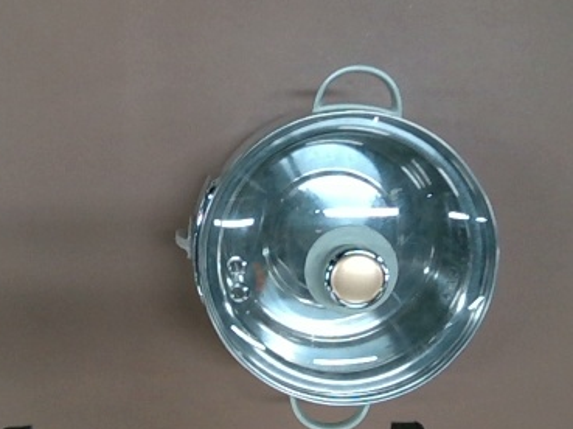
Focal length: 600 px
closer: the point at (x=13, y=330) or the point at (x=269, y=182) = The point at (x=269, y=182).
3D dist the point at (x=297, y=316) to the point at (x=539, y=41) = 35.9 centimetres.
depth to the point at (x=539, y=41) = 60.3 centimetres.
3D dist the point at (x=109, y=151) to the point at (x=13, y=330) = 21.6 centimetres.
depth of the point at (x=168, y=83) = 59.2 centimetres.
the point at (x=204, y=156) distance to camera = 60.3 centimetres.
